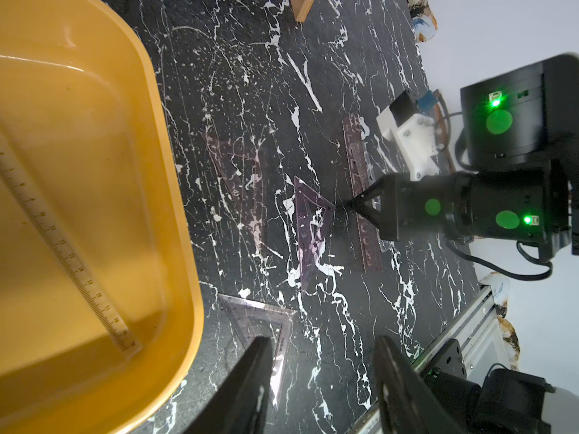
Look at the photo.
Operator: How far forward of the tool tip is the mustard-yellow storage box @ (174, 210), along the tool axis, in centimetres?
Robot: 7.7
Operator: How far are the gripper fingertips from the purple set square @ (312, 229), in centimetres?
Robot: 20.2
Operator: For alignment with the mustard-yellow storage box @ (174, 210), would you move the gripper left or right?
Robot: left
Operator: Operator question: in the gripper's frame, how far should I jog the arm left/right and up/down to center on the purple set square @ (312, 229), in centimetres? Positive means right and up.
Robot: (-1.5, -6.2)
